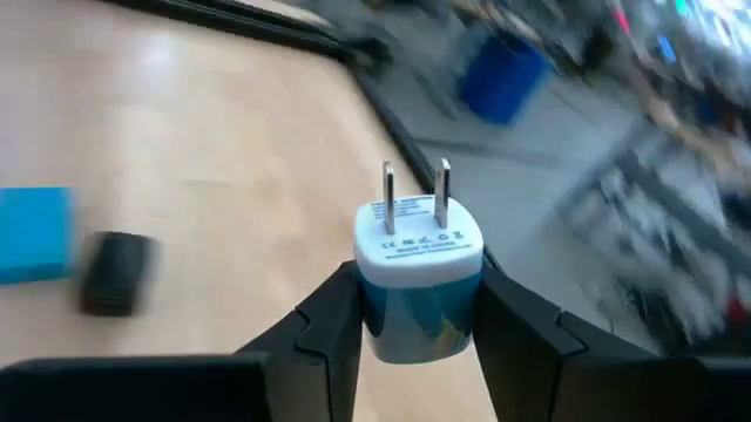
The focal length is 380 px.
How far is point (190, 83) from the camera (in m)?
0.401
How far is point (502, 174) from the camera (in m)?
2.782
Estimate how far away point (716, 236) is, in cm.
211.7
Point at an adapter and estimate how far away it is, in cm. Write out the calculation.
Location: (418, 236)
Opposite edges: (415, 196), (426, 361)
Size in the image = √((426 - 415)² + (361 - 196)²) = 165 px
Real size ≈ 4.2 cm
Depth = focal length × real size / size in the image = 380 × 4.2 / 165 = 9.7 cm
